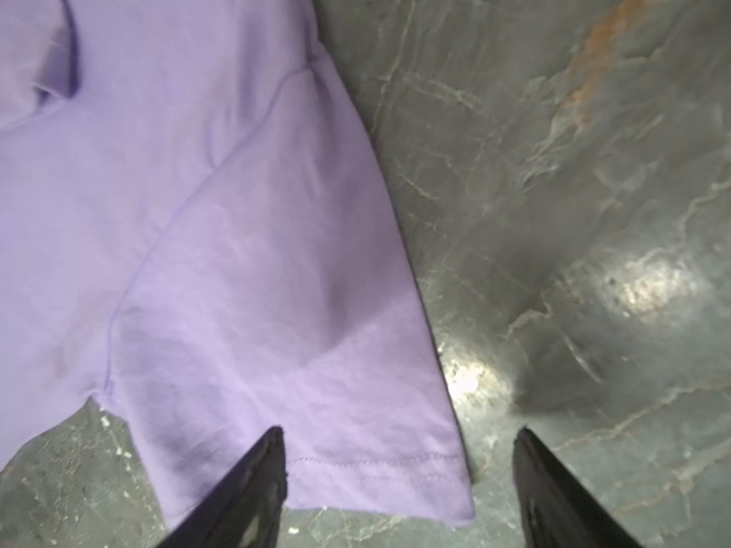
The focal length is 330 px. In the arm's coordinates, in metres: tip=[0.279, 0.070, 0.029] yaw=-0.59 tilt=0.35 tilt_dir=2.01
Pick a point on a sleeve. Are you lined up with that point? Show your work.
Sleeve: at (282, 292)
Going straight down, the gripper lands at: (414, 394)
Offset right in the picture: about -0.048 m
Offset up in the picture: about 0.030 m
Picture right, in the arm's axes = (cos(yaw), sin(yaw)) = (cos(-0.59), sin(-0.59)) = (0.831, -0.556)
Picture up, in the arm's axes = (-sin(yaw), cos(yaw)) = (0.556, 0.831)
Move = offset right * picture right + offset up * picture up = -0.048 * (0.831, -0.556) + 0.030 * (0.556, 0.831) = (-0.023, 0.052) m
Goal = tip + move = (0.279, 0.070) + (-0.023, 0.052) = (0.256, 0.122) m
Distance to move = sqrt((-0.023)^2 + 0.052^2) = 0.057 m
Lined up (within 0.02 m)? 0.057 >= 0.02, so no
